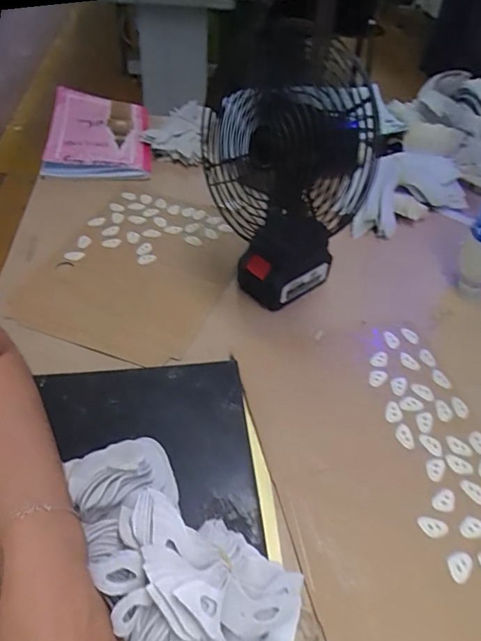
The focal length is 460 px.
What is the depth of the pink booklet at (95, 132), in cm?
83.1
